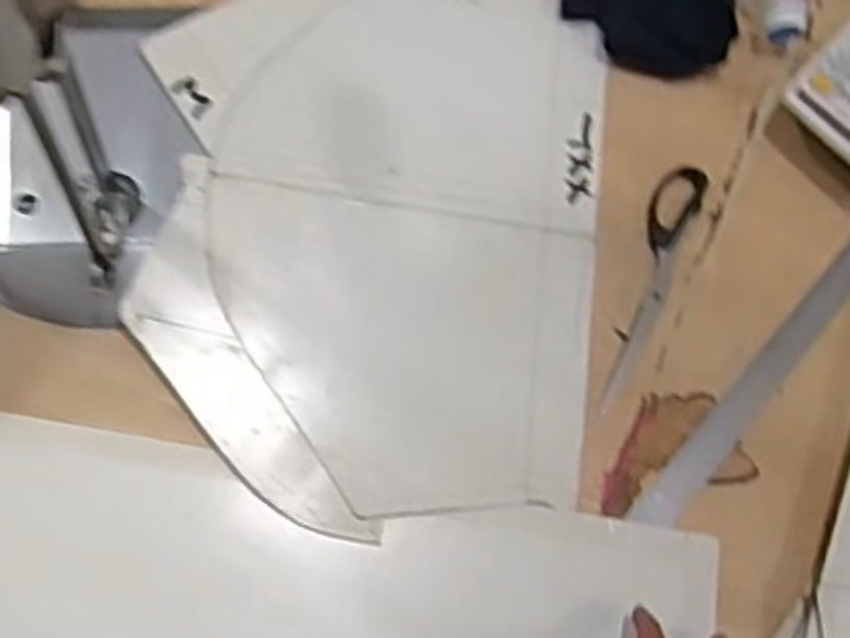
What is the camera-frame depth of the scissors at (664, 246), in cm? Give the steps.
Edges: (691, 165), (595, 408)
Real size across the view ≈ 19.3 cm
Size in pixels = √((691 − 595)² + (408 − 165)²) = 261 px
Focal length ≈ 950 px
Distance = focal length × real size / size in pixels = 950 × 19.3 / 261 = 70.2 cm
